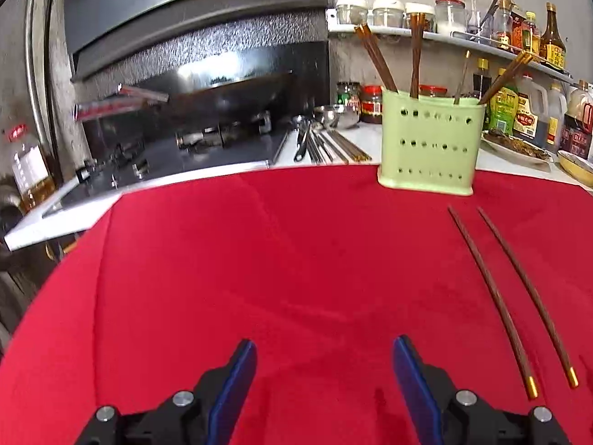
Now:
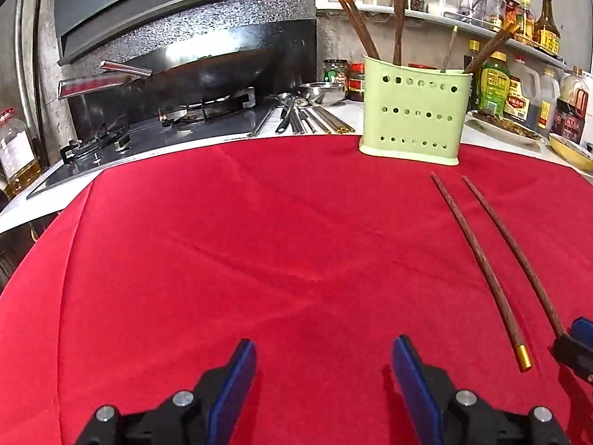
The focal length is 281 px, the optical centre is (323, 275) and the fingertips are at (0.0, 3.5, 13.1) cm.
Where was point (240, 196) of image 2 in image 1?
[261, 226]
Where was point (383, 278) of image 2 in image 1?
[406, 317]
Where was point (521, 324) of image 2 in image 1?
[531, 356]
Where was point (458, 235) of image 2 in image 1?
[475, 271]
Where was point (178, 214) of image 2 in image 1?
[200, 242]
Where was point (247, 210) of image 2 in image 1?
[268, 242]
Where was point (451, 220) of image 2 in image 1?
[468, 256]
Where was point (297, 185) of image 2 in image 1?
[317, 218]
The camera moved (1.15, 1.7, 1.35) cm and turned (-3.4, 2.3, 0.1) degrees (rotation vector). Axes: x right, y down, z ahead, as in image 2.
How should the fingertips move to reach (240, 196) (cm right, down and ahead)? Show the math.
In image 1: (261, 226)
Lens distortion: too large to triangulate
Depth ≈ 26.9 cm
Right of the camera ≈ -8.5 cm
Down from the camera ≈ -8.1 cm
Offset = (right, down, depth) - fingertips = (-8.5, -8.1, 26.9) - (0.0, 3.5, 13.1) = (-8.5, -11.6, 13.8) cm
Between the fingers? no
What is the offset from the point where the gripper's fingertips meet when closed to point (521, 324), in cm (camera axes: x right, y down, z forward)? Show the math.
In image 1: (531, 356)
Lens distortion: too large to triangulate
Depth ≈ 15.4 cm
Right of the camera ≈ 13.5 cm
Down from the camera ≈ 3.3 cm
Offset = (right, down, depth) - fingertips = (13.5, 3.3, 15.4) - (0.0, 3.5, 13.1) = (13.5, -0.2, 2.3) cm
Between the fingers? no
